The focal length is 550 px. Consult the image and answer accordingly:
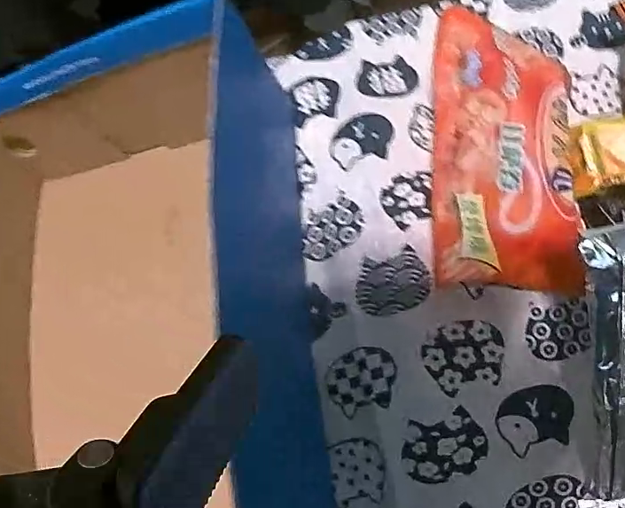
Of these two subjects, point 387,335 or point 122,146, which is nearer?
point 387,335

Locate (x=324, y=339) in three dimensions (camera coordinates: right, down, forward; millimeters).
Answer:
(5, 45, 287)

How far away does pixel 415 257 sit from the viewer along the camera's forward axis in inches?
10.98

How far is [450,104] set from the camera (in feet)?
0.84

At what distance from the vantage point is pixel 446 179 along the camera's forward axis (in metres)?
0.25

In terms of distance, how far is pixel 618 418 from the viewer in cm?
18.6

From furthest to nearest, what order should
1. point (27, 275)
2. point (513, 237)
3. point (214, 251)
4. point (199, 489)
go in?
point (27, 275) → point (513, 237) → point (214, 251) → point (199, 489)

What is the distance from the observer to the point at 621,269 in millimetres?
167

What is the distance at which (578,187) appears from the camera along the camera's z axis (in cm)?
26.4

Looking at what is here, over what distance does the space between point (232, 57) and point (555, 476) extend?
0.823ft

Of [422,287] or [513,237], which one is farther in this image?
[422,287]

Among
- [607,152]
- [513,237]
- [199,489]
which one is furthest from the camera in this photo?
[607,152]

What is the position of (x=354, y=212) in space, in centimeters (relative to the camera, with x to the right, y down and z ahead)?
(2.3, -2.3, 30.0)

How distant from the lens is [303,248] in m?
0.31

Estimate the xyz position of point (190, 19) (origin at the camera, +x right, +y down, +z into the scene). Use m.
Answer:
(-0.065, -0.109, 0.243)

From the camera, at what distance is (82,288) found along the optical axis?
1.162 ft

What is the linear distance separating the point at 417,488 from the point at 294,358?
0.09 metres

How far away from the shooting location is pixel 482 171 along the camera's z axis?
0.24 meters

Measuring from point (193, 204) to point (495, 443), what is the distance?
0.23 meters

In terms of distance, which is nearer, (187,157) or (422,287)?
(422,287)

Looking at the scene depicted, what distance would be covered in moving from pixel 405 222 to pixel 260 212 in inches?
3.21

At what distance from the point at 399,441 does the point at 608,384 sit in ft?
0.35

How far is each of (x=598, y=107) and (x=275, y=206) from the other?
20.5cm
